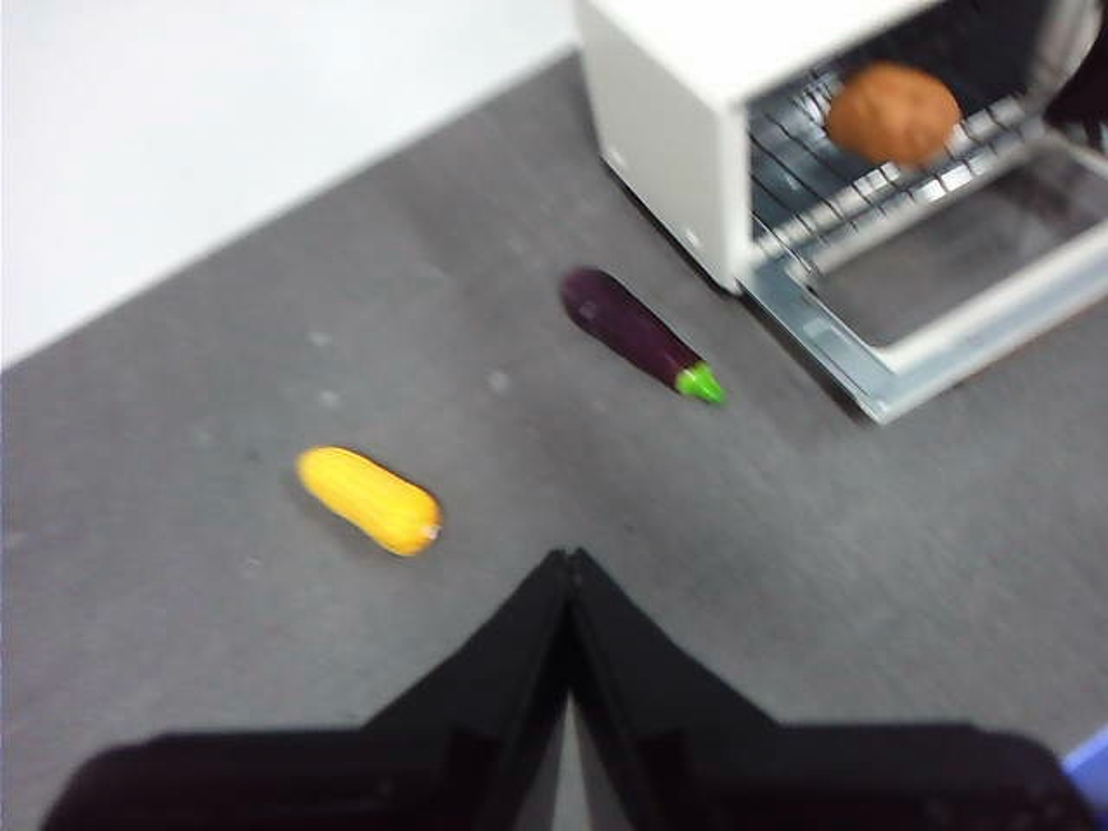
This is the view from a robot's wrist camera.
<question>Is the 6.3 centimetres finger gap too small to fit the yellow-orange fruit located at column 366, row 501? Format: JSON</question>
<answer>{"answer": false}</answer>
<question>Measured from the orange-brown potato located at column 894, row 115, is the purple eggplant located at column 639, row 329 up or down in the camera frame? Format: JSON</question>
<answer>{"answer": "down"}</answer>
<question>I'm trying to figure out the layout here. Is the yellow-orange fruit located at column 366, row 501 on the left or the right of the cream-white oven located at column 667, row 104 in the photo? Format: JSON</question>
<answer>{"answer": "left"}</answer>
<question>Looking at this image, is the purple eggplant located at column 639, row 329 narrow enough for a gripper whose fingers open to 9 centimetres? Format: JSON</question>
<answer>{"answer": true}</answer>
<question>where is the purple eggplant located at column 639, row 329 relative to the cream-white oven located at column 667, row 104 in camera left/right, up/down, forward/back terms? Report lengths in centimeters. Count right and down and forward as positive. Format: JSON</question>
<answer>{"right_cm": -1.0, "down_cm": 13.6, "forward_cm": 7.8}</answer>
